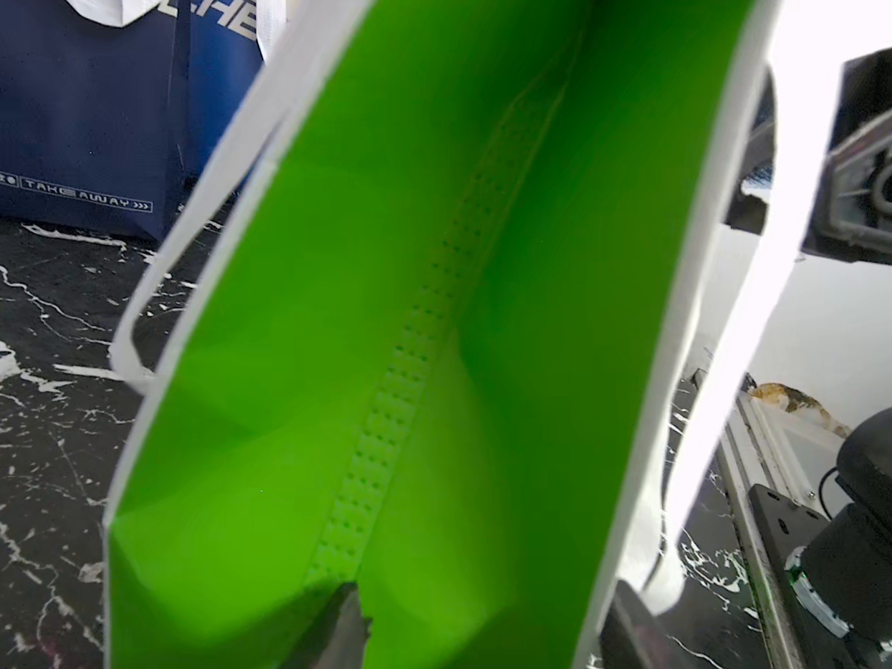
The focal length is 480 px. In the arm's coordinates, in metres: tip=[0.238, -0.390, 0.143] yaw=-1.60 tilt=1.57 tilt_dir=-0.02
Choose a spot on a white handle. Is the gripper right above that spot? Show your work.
White handle: at (122, 11)
Where the gripper would land: below the image
Gap right in the image: about -0.259 m
Gap up in the image: about 0.295 m
Image right, in the arm's axes = (cos(yaw), sin(yaw)) = (cos(-1.60), sin(-1.60)) = (-0.029, -1.000)
Image up, in the arm's axes = (-sin(yaw), cos(yaw)) = (1.000, -0.029)
Move = gap right * image right + gap up * image up = -0.259 * (-0.029, -1.000) + 0.295 * (1.000, -0.029) = (0.303, 0.250) m
Goal = tip + move = (0.238, -0.390) + (0.303, 0.250) = (0.541, -0.140) m
Length of the move = sqrt(0.303^2 + 0.250^2) = 0.393 m
Lined up (within 0.02 m)? 0.393 >= 0.02, so no
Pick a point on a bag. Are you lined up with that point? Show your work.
Bag: at (69, 50)
Where the gripper would land: below the image
Gap right in the image: about -0.283 m
Gap up in the image: about 0.284 m
Image right, in the arm's axes = (cos(yaw), sin(yaw)) = (cos(-1.60), sin(-1.60)) = (-0.029, -1.000)
Image up, in the arm's axes = (-sin(yaw), cos(yaw)) = (1.000, -0.029)
Move = gap right * image right + gap up * image up = -0.283 * (-0.029, -1.000) + 0.284 * (1.000, -0.029) = (0.292, 0.275) m
Goal = tip + move = (0.238, -0.390) + (0.292, 0.275) = (0.530, -0.115) m
Length of the move = sqrt(0.292^2 + 0.275^2) = 0.401 m
Lined up (within 0.02 m)? 0.401 >= 0.02, so no
